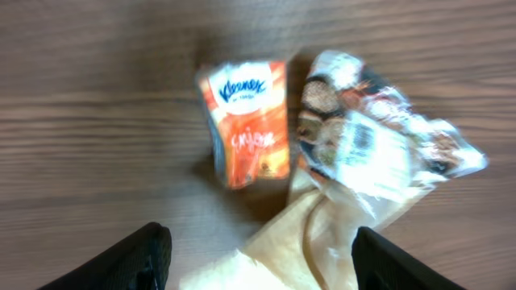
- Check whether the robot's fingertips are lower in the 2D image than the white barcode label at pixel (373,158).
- yes
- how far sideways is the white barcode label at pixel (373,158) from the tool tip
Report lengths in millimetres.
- 62 millimetres right
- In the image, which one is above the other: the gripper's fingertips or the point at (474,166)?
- the point at (474,166)
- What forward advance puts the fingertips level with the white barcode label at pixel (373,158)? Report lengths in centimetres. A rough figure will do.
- 5 centimetres
